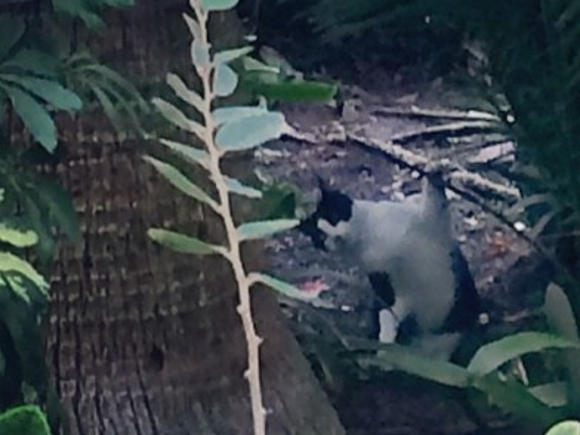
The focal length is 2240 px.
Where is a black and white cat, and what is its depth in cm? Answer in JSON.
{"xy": [404, 264], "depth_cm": 406.4}
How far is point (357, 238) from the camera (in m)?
4.11
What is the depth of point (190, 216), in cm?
281.6
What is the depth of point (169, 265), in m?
2.81
